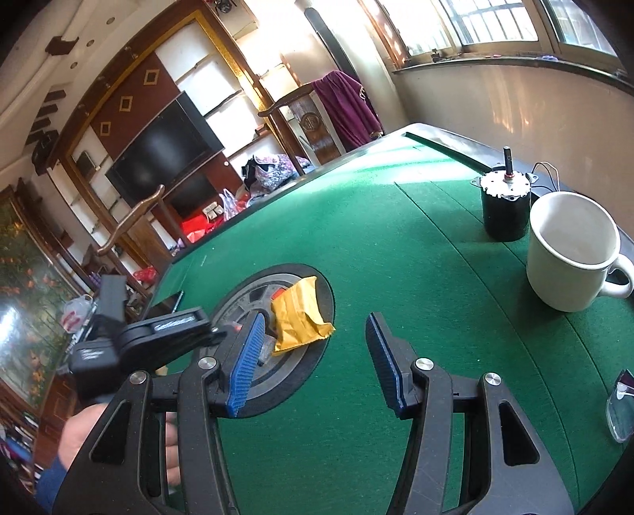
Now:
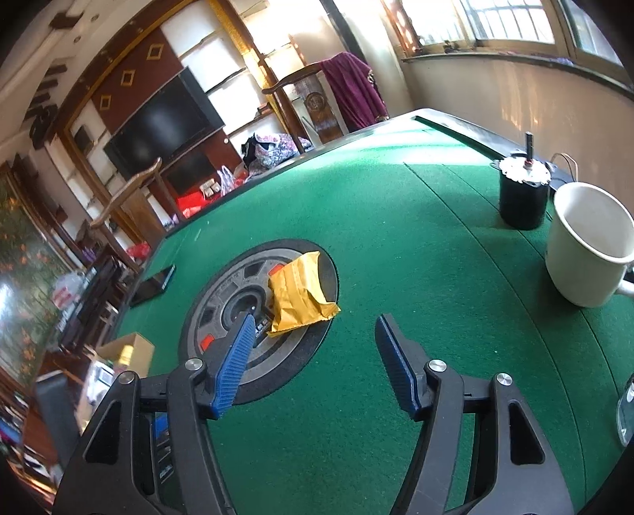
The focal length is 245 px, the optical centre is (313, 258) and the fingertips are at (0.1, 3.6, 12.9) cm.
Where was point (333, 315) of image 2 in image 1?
[329, 334]
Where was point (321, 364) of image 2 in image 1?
[320, 378]
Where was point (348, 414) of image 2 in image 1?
[344, 422]
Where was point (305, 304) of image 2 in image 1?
[304, 326]
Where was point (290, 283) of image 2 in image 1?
[290, 307]
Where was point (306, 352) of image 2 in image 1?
[307, 368]
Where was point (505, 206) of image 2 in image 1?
[488, 220]
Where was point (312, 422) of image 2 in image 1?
[313, 430]
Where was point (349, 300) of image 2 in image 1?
[344, 319]
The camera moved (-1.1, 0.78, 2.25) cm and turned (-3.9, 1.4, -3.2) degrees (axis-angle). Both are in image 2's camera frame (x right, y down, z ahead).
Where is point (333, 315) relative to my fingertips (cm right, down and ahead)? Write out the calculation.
In image 1: (329, 334)
Lens distortion: small
Without the rotation = (329, 334) rotated by (3.9, -1.4, 3.2) degrees = (319, 317)
Disparity in x = 319 - 333 = -14 px
Pixels from centre = 319 - 313 = 6 px
Depth = (focal length * move right - pixels from centre * move ahead) / disparity = (245 * (-1.1) - 6 * 2.25) / (-14) = (-269.5 - 13.5) / (-14) = -283 / (-14) = 20.2 cm
Right of the camera = (x - centre x) * depth / focal length = (333 - 313) * 20.2 / 245 = 1.6 cm
Down from the camera = (y - centre y) * depth / focal length = (315 - 258) * 20.2 / 245 = 4.7 cm
From the fingertips = (right, down, depth) - fingertips = (1.6, 4.7, 20.2) - (0.1, 3.6, 12.9) = (1.5, 1.1, 7.3) cm
Is that point where the fingertips would close? no
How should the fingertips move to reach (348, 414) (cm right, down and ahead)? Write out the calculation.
In image 1: (344, 422)
Lens distortion: significant, but it mostly cancels in the depth
Without the rotation = (344, 422) rotated by (3.9, -1.4, 3.2) degrees = (328, 400)
Disparity in x = 328 - 348 = -20 px
Pixels from centre = 328 - 313 = 15 px
Depth = (focal length * move right - pixels from centre * move ahead) / disparity = (245 * (-1.1) - 15 * 2.25) / (-20) = (-269.5 - 33.75) / (-20) = -303.25 / (-20) = 15.2 cm
Right of the camera ≈ 2.5 cm
Down from the camera ≈ 11.5 cm
From the fingertips = (right, down, depth) - fingertips = (2.5, 11.5, 15.2) - (0.1, 3.6, 12.9) = (2.4, 7.9, 2.3) cm
Is that point where the fingertips would close? no
